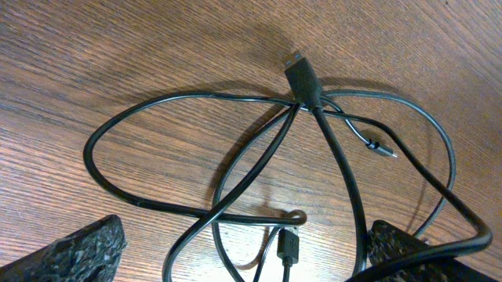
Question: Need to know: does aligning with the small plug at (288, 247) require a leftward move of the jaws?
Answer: No.

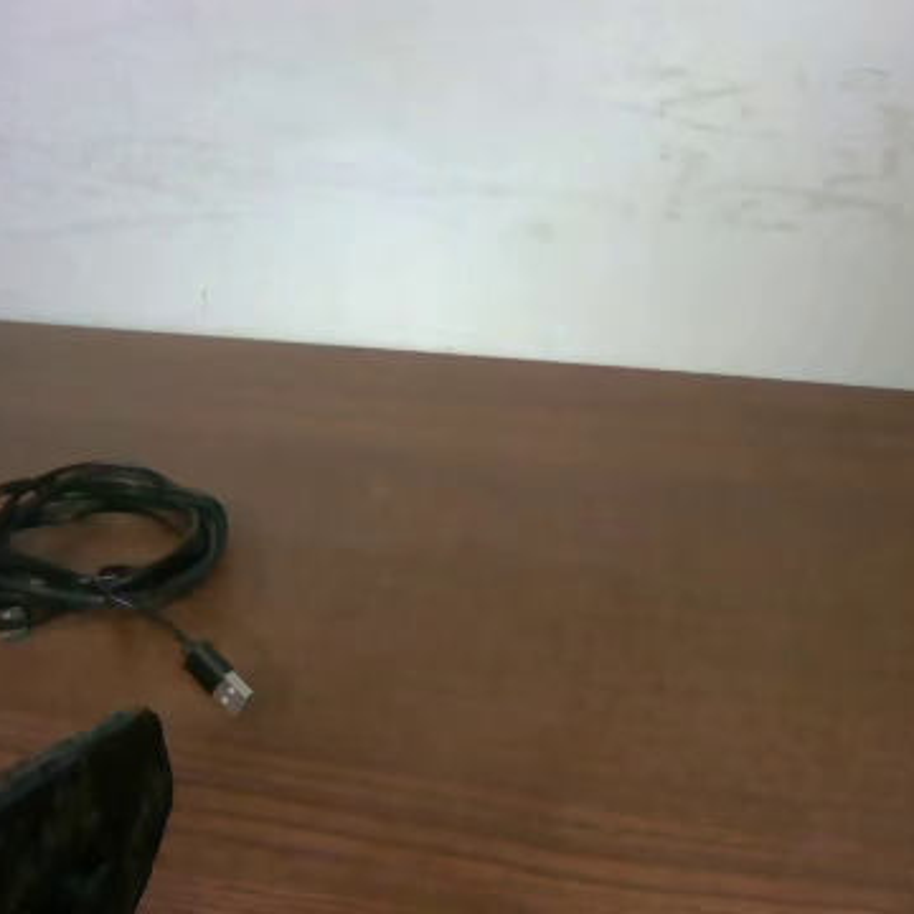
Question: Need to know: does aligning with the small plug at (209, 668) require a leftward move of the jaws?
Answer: Yes.

